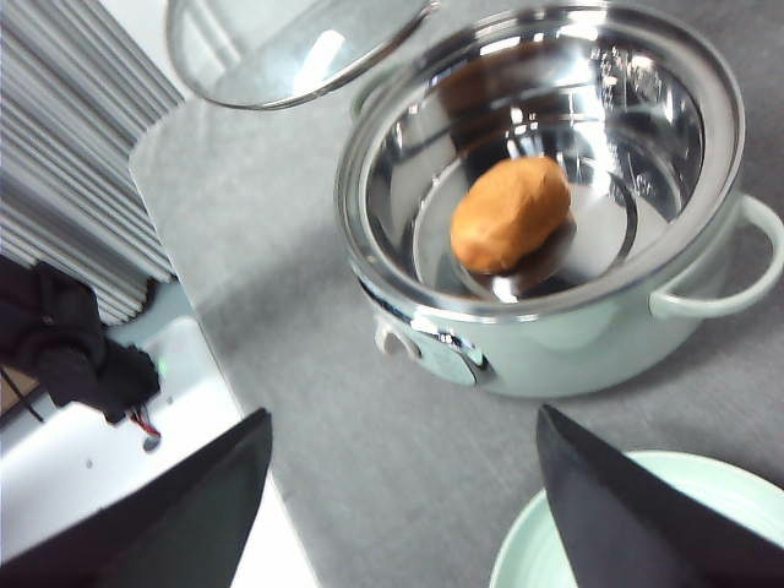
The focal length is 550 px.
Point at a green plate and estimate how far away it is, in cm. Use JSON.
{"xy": [532, 560], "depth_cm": 33.4}
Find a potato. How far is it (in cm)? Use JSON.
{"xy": [518, 201], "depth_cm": 35.3}
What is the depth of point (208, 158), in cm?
67.0
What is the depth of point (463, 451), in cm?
39.4
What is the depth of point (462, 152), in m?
0.444
